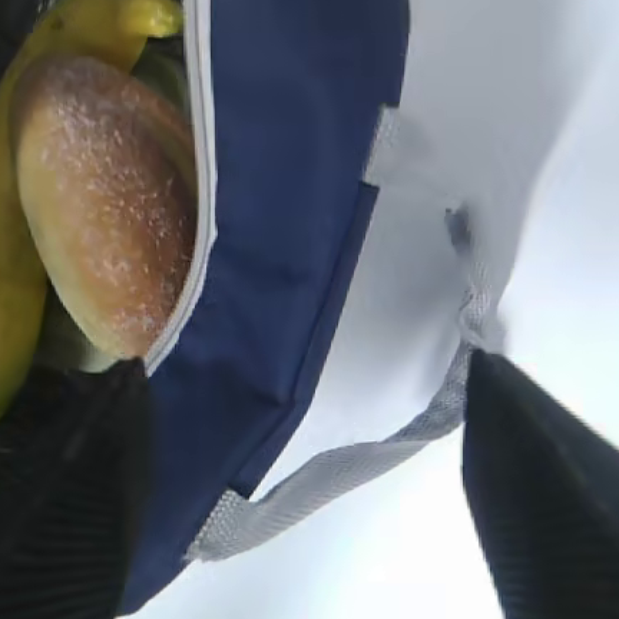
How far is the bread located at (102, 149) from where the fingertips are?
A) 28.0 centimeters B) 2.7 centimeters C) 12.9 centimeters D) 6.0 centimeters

C) 12.9 centimeters

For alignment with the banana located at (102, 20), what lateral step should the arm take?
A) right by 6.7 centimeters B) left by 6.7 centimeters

B) left by 6.7 centimeters

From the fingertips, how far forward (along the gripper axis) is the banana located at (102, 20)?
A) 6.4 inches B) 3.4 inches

A) 6.4 inches

